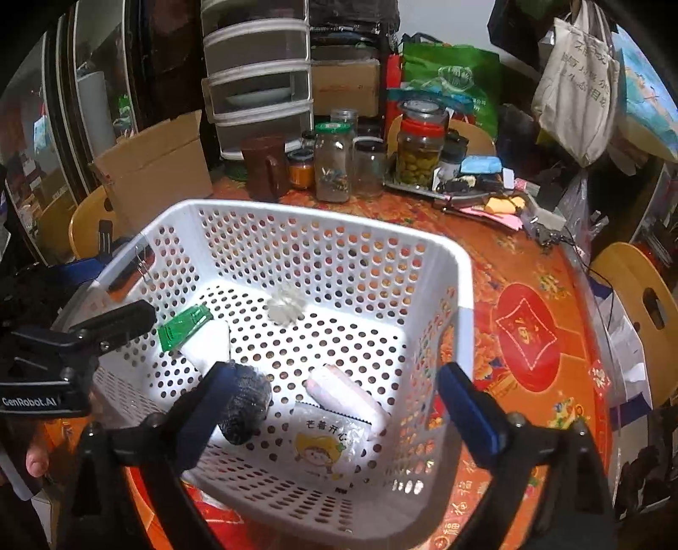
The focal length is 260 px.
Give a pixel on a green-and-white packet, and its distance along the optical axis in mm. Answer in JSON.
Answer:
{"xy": [182, 326], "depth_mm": 250}

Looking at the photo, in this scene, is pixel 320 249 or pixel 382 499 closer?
pixel 382 499

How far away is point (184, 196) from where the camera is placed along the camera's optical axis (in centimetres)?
45.2

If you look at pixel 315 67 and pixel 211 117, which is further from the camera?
pixel 315 67

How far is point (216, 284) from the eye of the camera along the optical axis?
32.2cm

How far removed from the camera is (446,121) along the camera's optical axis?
1.421 ft

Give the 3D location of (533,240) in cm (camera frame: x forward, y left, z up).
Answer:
(40.7, -39.8, 10.1)

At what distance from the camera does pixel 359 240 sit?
8.71 inches

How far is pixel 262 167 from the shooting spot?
0.433 m

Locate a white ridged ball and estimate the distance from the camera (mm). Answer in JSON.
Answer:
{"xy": [285, 308], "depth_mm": 292}

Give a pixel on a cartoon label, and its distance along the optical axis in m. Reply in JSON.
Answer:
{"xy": [335, 423], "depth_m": 0.188}

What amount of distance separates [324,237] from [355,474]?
209 mm

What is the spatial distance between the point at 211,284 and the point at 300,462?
0.246m

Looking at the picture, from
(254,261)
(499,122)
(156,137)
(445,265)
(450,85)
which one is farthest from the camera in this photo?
(499,122)

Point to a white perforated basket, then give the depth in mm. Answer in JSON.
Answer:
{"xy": [462, 271], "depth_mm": 168}

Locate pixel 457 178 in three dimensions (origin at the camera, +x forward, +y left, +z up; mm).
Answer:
(464, -254, 235)

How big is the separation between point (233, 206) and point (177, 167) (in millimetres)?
311

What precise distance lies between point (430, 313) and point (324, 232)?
0.117 metres

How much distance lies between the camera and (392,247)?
0.212 meters

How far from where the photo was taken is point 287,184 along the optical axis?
0.481 m

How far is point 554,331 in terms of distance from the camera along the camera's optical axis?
27.0 cm
